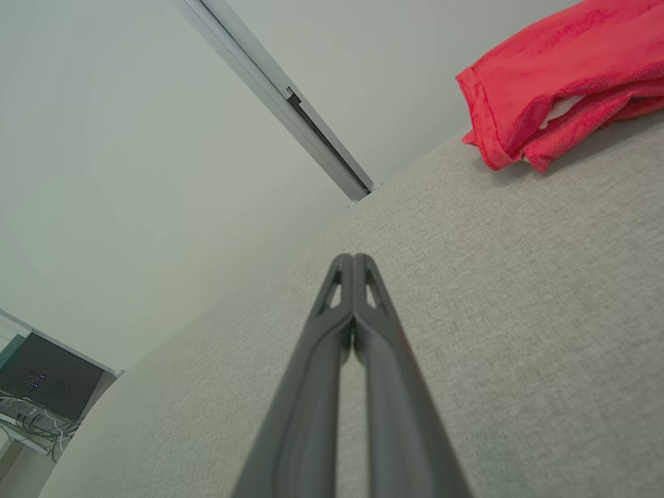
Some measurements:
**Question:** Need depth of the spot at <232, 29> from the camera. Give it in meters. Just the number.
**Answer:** 0.584

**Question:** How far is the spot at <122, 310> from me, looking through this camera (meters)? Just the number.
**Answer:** 0.992

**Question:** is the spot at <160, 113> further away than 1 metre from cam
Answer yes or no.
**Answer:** no

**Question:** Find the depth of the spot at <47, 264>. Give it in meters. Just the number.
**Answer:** 0.901

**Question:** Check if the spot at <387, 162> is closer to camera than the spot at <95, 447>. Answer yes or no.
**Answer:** no

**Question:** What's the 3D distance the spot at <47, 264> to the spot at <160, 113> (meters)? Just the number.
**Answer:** 0.554

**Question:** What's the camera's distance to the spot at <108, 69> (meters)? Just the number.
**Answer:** 0.628

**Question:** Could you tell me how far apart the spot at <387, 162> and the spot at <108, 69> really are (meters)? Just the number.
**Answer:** 0.550

